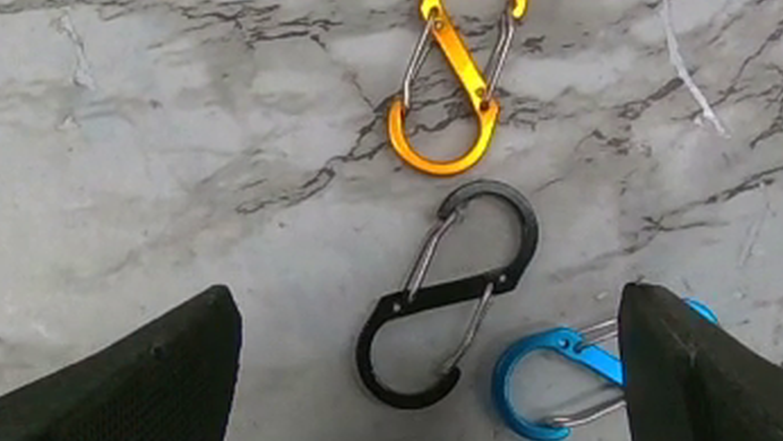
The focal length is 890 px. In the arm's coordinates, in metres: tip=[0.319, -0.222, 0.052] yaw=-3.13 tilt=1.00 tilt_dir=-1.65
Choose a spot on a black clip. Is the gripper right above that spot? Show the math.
Black clip: at (415, 297)
Spot straight below the gripper: (411, 305)
Error right in the picture ≈ 0.001 m
Error up in the picture ≈ 0.002 m
Picture right, in the arm's axes = (cos(yaw), sin(yaw)) = (cos(-3.13), sin(-3.13)) = (-1.000, -0.012)
Picture up, in the arm's axes = (-sin(yaw), cos(yaw)) = (0.012, -1.000)
Move = error right · picture right + error up · picture up = 0.001 · (-1.000, -0.012) + 0.002 · (0.012, -1.000) = (-0.001, -0.002) m
New position = tip + move = (0.319, -0.222) + (-0.001, -0.002) = (0.318, -0.224) m
Length of the move = √((-0.001)² + (-0.002)²) = 0.002 m
Lined up (within 0.02 m)? 0.002 < 0.02, so yes
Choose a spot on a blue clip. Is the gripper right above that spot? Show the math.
Blue clip: at (571, 342)
Spot straight below the gripper: (411, 305)
Error right in the picture ≈ 0.034 m
Error up in the picture ≈ -0.008 m
Picture right, in the arm's axes = (cos(yaw), sin(yaw)) = (cos(-3.13), sin(-3.13)) = (-1.000, -0.012)
Picture up, in the arm's axes = (-sin(yaw), cos(yaw)) = (0.012, -1.000)
Move = error right · picture right + error up · picture up = 0.034 · (-1.000, -0.012) + (-0.008) · (0.012, -1.000) = (-0.034, 0.008) m
New position = tip + move = (0.319, -0.222) + (-0.034, 0.008) = (0.285, -0.214) m
Length of the move = √((-0.034)² + 0.008²) = 0.035 m
Lined up (within 0.02 m)? 0.035 ≥ 0.02, so no
